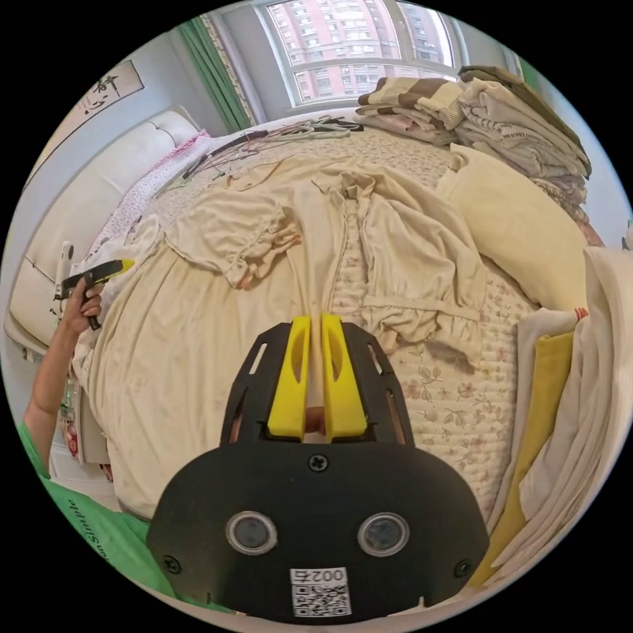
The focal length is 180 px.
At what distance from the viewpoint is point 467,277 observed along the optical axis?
0.136m

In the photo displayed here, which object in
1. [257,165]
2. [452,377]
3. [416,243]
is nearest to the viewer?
[452,377]

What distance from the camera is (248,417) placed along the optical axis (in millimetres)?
61

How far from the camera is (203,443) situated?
0.517ft

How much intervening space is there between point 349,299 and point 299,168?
0.408 meters

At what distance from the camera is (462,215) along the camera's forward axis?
0.163 meters

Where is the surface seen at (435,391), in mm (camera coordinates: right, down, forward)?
(103, 62, 137)

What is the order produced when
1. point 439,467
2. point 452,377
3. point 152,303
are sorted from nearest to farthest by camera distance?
point 439,467 → point 452,377 → point 152,303

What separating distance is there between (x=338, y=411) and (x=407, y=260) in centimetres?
16.5

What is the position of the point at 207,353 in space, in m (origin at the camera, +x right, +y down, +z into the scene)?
(-0.136, 0.039, 0.199)

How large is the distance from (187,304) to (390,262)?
0.284m

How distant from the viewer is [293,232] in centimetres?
24.9

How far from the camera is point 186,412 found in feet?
0.572

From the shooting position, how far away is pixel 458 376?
5.35 inches

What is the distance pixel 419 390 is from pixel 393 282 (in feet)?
0.330

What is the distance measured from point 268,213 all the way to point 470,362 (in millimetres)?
343

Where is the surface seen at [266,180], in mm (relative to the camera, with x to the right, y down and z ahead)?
(-133, -352, 375)

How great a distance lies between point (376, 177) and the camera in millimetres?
232

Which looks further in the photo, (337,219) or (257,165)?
(257,165)

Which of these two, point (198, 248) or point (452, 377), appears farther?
point (198, 248)

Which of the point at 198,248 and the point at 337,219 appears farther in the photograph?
the point at 198,248

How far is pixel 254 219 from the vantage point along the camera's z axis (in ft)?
0.917

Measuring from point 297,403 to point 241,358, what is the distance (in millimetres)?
145
